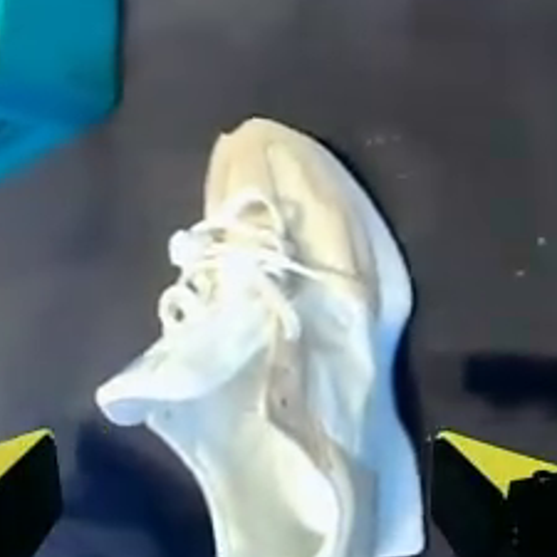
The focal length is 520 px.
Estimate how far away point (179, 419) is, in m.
0.256
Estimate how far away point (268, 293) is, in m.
0.239
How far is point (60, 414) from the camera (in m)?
0.524
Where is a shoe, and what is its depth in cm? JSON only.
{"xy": [266, 384], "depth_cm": 21.4}
